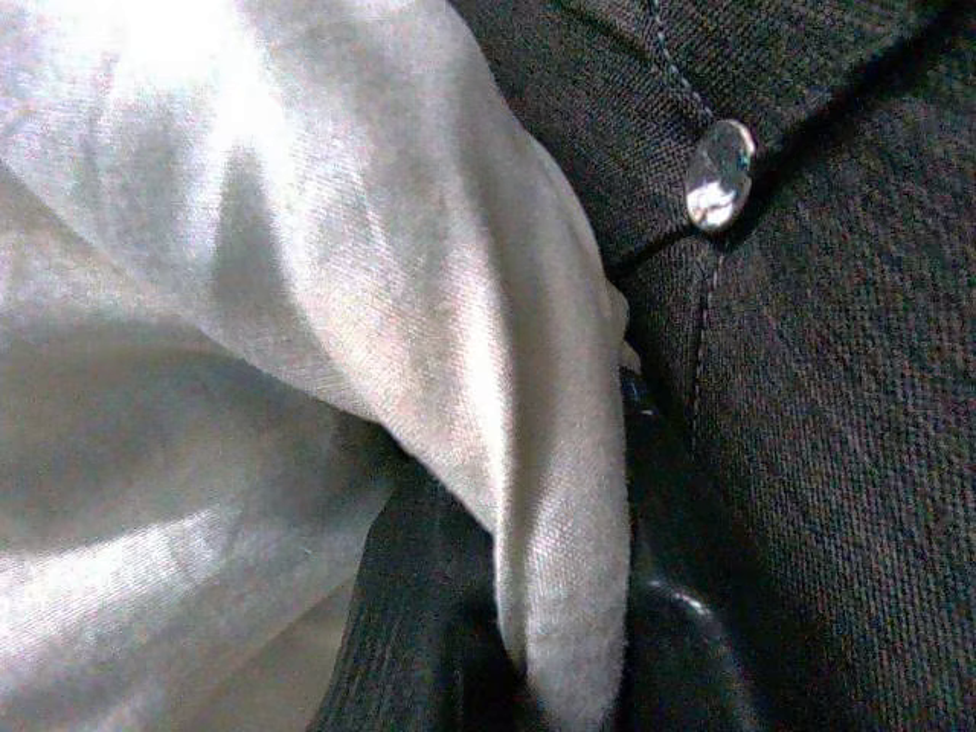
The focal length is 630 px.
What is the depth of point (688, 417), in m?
0.091
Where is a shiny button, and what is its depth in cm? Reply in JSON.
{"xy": [717, 171], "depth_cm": 7.5}
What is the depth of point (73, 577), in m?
0.071
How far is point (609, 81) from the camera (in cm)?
8.6
